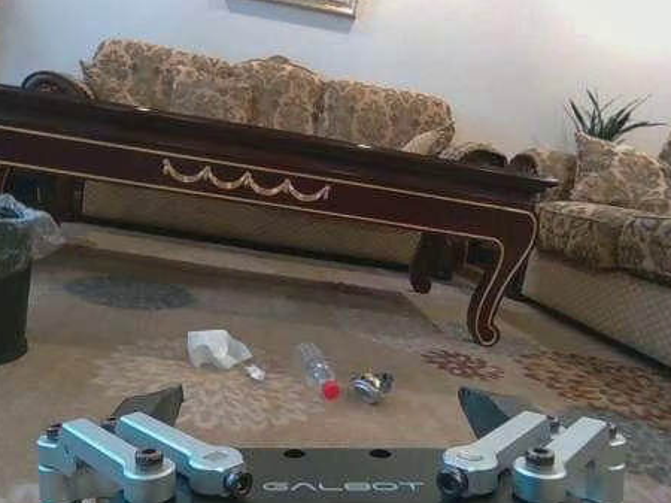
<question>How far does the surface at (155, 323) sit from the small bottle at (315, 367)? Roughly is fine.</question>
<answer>0.5m</answer>
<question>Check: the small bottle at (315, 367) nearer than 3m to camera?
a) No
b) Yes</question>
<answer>b</answer>
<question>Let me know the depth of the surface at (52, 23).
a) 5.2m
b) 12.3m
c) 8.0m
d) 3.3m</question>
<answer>d</answer>
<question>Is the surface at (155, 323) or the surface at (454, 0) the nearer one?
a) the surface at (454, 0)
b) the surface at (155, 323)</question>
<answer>b</answer>
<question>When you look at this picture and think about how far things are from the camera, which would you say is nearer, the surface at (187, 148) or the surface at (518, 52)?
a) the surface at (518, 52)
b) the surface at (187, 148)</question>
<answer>b</answer>
